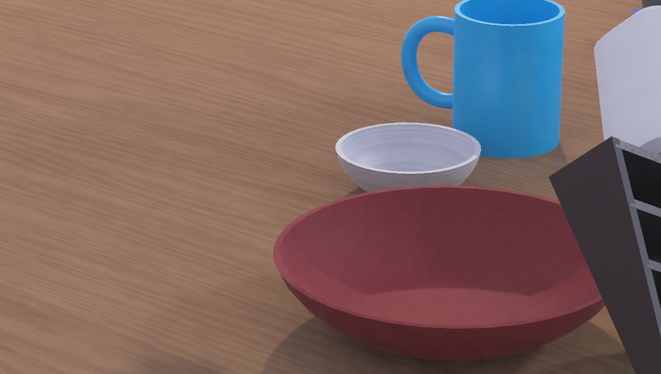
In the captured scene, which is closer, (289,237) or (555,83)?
(289,237)

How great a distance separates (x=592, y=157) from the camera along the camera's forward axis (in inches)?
25.18

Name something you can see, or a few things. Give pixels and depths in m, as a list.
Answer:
- mug [499,73]: 1.224 m

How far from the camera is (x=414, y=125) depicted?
1.220m

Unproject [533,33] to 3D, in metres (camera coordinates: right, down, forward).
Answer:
(0.121, -0.091, 1.216)

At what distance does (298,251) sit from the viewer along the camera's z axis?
1.037 meters

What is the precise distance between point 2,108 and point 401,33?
0.311 metres

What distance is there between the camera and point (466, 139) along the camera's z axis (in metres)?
1.200

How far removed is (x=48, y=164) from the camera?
123.6 cm

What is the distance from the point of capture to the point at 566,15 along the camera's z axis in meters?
1.520

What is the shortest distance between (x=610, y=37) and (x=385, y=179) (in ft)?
1.543

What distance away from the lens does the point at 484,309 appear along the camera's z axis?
103.2 cm

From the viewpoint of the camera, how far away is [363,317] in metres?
0.941

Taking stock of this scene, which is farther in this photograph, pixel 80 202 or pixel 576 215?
pixel 80 202

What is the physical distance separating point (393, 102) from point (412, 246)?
0.274 metres

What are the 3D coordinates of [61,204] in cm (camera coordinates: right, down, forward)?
(-15.6, 1.0, 117.6)

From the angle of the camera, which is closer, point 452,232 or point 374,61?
point 452,232

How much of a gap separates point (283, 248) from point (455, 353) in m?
0.120
